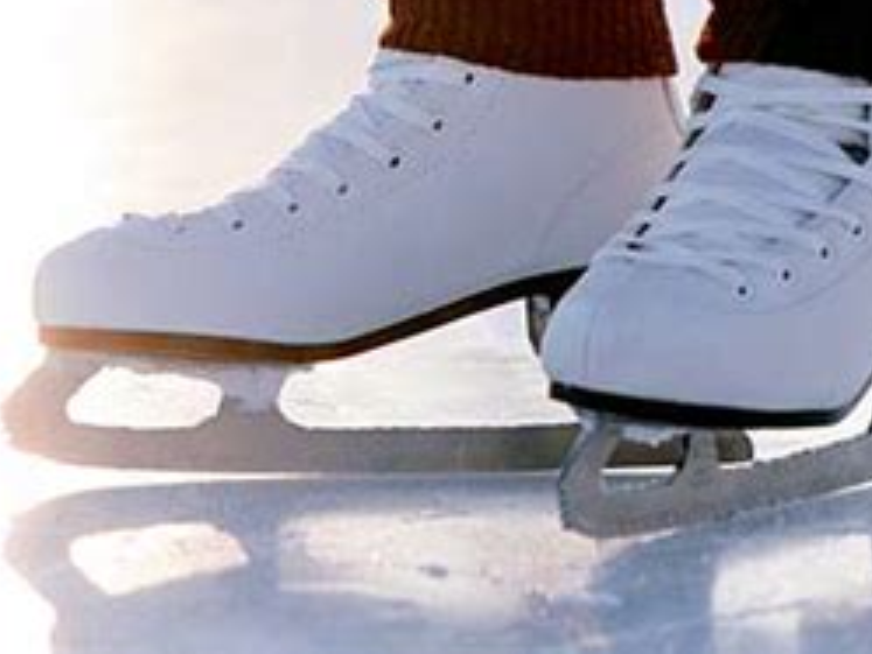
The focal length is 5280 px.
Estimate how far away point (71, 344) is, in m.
1.810
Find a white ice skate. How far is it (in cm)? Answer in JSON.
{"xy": [348, 264], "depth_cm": 183.7}
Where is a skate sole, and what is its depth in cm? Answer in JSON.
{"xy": [299, 347], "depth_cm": 182.3}
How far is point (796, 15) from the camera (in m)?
1.751
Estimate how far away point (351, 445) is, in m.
1.805
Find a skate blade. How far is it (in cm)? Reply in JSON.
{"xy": [264, 428], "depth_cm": 181.3}
